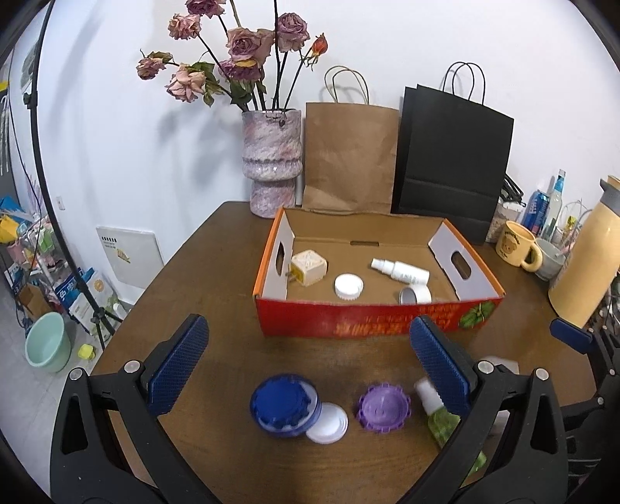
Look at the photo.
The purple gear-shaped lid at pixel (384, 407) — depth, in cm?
~18.6 centimeters.
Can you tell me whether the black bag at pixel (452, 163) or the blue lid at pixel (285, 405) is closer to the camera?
The blue lid.
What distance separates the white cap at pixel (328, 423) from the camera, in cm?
~17.4 centimeters.
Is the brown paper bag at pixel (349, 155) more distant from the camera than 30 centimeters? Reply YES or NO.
YES.
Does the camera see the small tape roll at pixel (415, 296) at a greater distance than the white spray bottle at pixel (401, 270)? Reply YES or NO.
NO.
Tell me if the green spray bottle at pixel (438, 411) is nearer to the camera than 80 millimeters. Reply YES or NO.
NO.
